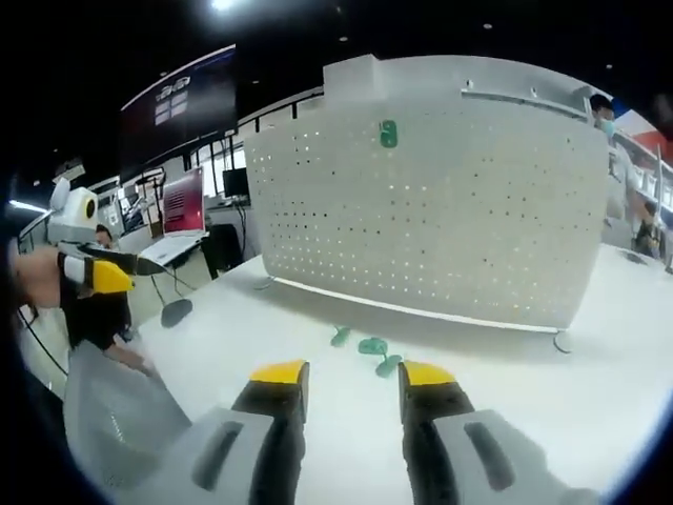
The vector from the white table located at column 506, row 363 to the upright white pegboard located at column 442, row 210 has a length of 26.1 cm.
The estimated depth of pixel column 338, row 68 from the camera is 217.9 cm.
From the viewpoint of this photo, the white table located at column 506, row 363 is 25.2 cm away.
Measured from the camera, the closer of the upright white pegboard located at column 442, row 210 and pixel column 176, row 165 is the upright white pegboard located at column 442, row 210.
